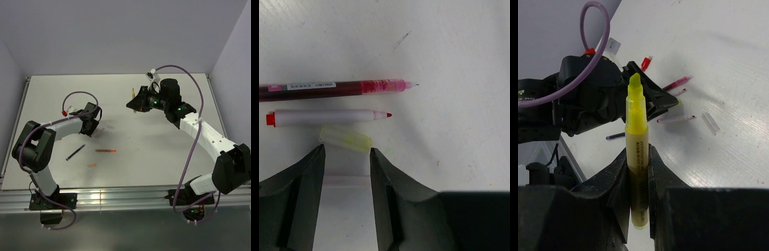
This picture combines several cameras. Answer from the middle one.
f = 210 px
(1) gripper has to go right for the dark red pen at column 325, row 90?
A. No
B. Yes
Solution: A. No
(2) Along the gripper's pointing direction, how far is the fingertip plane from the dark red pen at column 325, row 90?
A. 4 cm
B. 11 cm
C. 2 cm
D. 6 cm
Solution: C. 2 cm
